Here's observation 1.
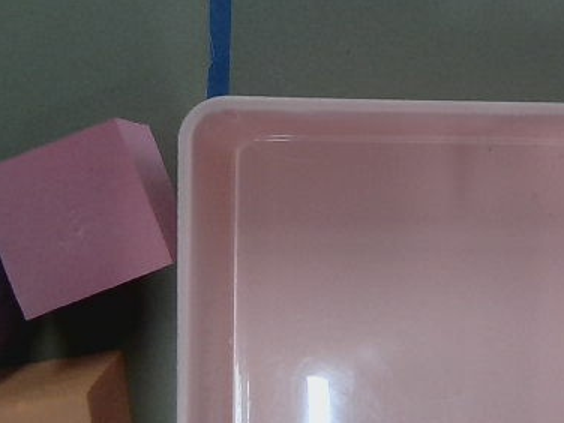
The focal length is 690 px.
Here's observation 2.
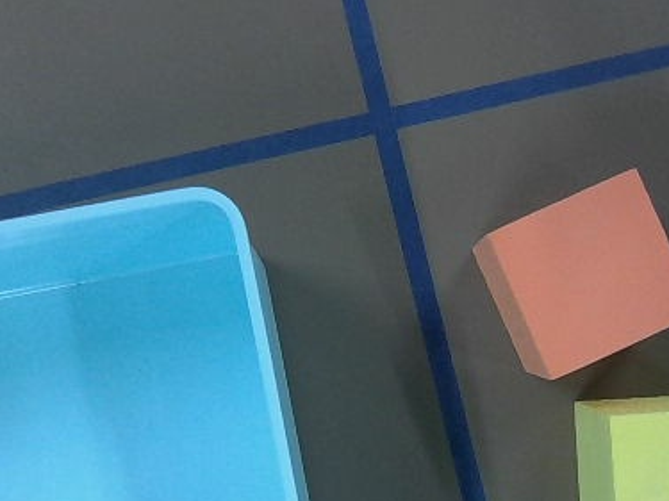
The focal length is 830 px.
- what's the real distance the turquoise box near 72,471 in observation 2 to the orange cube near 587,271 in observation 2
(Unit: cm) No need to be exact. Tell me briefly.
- Around 23 cm, point to point.
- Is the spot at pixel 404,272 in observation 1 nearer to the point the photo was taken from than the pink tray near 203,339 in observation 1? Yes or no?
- No.
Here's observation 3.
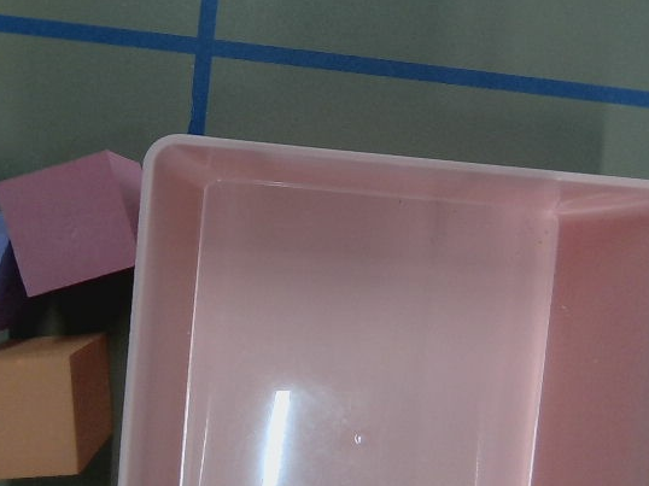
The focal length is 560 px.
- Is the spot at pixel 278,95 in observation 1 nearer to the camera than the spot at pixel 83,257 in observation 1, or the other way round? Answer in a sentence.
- It looks like the spot at pixel 83,257 in observation 1 is nearer.
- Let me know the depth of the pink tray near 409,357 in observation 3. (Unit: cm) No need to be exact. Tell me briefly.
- Roughly 35 cm from the viewpoint.
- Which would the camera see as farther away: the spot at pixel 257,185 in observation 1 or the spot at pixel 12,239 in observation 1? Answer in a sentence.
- The spot at pixel 257,185 in observation 1 is the more distant one.
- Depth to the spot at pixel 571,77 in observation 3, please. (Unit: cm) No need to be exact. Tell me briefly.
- 35 cm.
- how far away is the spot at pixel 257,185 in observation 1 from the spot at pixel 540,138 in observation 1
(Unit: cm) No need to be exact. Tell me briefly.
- About 14 cm apart.
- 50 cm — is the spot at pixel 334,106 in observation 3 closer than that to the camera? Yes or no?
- Yes.
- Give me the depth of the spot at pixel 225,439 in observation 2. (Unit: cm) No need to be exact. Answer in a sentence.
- The depth is 36 cm.
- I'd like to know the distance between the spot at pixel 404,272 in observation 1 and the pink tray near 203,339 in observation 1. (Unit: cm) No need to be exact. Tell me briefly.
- Best guess: 12 cm.
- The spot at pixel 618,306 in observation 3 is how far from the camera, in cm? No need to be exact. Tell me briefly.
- 30 cm, roughly.
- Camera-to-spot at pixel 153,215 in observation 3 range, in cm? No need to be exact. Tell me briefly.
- Roughly 25 cm from the viewpoint.
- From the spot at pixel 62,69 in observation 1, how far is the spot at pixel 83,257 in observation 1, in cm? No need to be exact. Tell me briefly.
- Estimated: 10 cm.
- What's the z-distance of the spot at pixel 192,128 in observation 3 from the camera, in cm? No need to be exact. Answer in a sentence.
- I'd estimate 34 cm.
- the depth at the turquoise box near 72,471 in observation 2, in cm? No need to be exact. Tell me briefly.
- About 36 cm.
